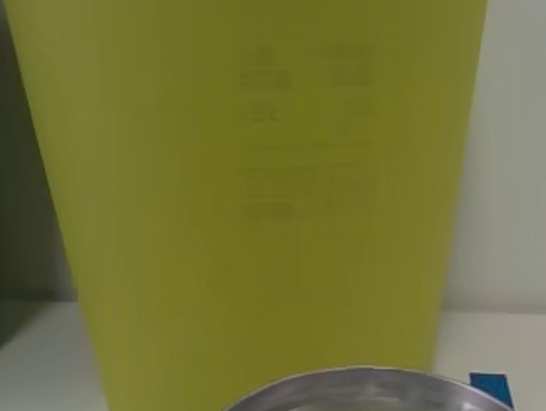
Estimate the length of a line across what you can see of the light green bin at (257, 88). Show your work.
Real size ≈ 17.7 cm
Opposite edges: (35, 131), (485, 15)
Size in pixels = √((485 − 35)² + (131 − 15)²) = 465 px
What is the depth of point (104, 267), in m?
0.245
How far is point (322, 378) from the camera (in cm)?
12.2
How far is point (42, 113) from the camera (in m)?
0.234
